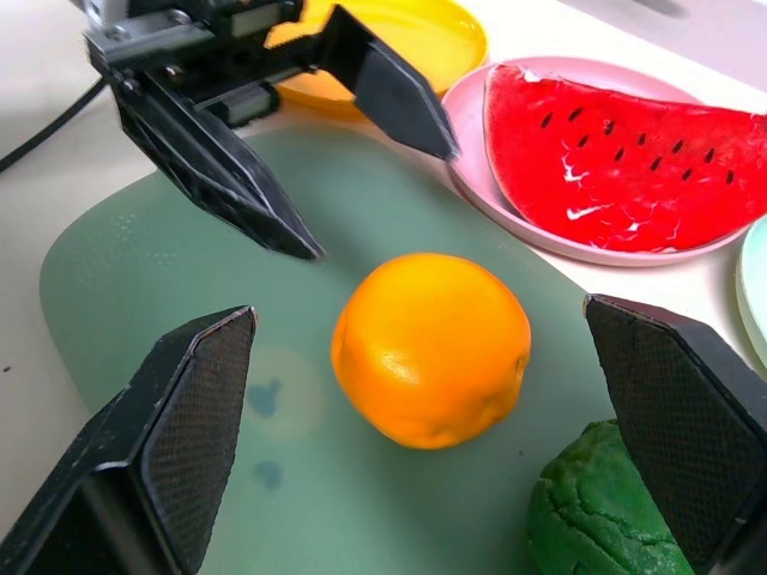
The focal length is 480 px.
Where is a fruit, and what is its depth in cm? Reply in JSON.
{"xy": [429, 350], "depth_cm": 15.0}
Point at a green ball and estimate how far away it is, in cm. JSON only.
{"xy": [595, 521], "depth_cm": 12.4}
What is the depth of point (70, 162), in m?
0.274
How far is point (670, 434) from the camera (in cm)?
7.3
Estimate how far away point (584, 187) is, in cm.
24.2
